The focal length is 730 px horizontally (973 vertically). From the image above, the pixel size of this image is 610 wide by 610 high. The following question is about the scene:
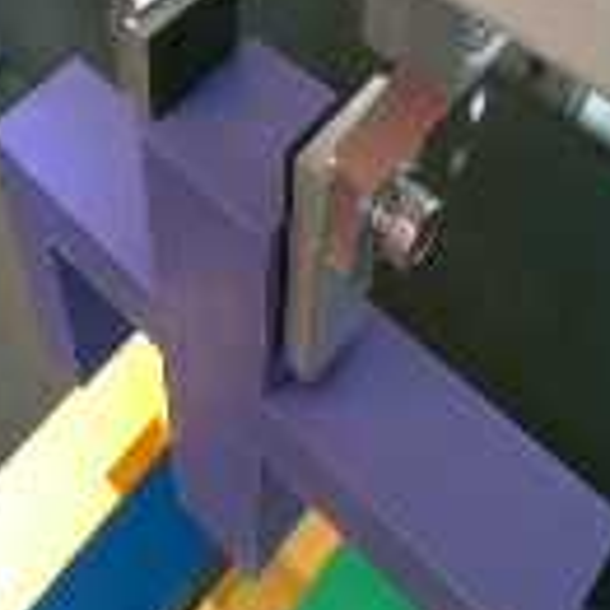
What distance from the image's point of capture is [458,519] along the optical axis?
14.2 cm

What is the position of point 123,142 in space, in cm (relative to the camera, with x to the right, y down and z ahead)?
(-4.7, -3.2, 18.8)

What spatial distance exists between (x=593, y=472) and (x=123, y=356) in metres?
0.219

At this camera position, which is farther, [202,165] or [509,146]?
[509,146]

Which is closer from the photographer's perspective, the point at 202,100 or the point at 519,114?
the point at 202,100

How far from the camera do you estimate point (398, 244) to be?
0.119m

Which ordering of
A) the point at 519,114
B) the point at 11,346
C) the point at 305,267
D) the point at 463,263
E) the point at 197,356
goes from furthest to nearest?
the point at 11,346, the point at 463,263, the point at 519,114, the point at 197,356, the point at 305,267

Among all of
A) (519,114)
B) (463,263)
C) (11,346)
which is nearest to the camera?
(519,114)

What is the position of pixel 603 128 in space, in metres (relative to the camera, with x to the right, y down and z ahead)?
(0.112, -0.049, 0.300)

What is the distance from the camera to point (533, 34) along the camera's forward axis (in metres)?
0.078

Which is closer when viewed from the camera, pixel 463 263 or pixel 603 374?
pixel 603 374

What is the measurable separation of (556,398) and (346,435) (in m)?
0.218

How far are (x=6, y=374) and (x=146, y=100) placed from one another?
0.296 metres

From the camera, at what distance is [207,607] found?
28.7 cm

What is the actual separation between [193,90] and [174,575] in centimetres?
16.4

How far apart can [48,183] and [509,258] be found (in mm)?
218

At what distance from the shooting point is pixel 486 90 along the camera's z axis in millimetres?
322

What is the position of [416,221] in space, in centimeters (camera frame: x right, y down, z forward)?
(1.7, -0.9, 11.8)

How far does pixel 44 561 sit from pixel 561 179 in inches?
9.55

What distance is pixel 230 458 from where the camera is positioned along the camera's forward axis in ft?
0.566

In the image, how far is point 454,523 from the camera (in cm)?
14.2

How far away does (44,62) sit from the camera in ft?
1.574

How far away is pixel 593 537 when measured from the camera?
0.144 m
